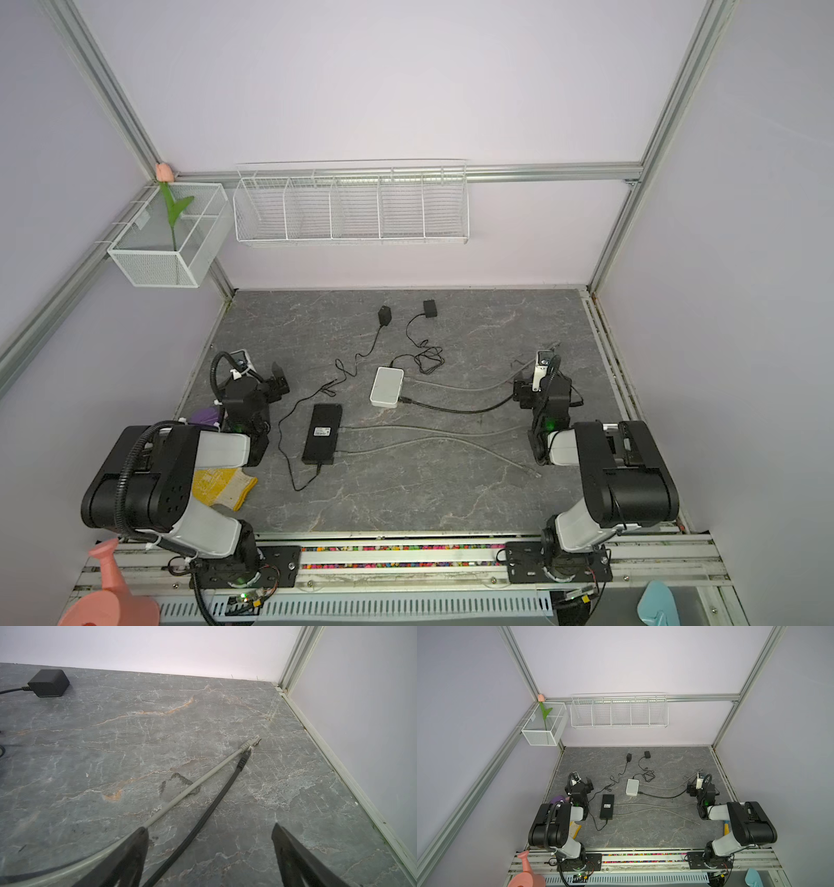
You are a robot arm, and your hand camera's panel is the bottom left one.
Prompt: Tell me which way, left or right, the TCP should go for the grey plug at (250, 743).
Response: Right

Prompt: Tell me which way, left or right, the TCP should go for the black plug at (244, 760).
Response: Right

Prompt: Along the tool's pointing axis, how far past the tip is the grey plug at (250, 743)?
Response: 14.7 centimeters

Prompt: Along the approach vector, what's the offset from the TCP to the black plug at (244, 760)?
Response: 11.7 centimeters

